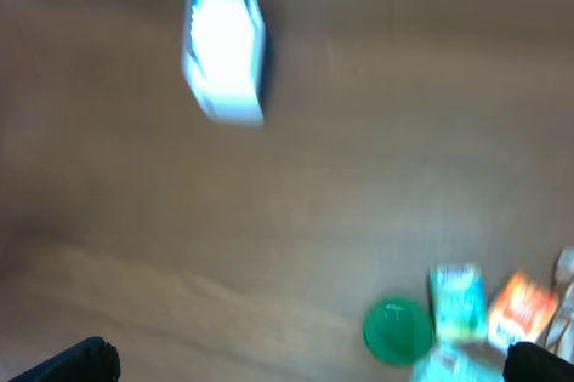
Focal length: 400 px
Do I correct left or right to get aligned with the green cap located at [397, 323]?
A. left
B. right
B. right
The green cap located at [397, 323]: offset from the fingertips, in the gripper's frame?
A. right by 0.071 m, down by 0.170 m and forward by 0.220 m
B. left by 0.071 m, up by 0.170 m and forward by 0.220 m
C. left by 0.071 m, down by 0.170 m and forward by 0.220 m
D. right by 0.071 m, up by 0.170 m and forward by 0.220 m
A. right by 0.071 m, down by 0.170 m and forward by 0.220 m
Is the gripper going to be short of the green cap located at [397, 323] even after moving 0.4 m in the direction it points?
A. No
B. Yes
A. No
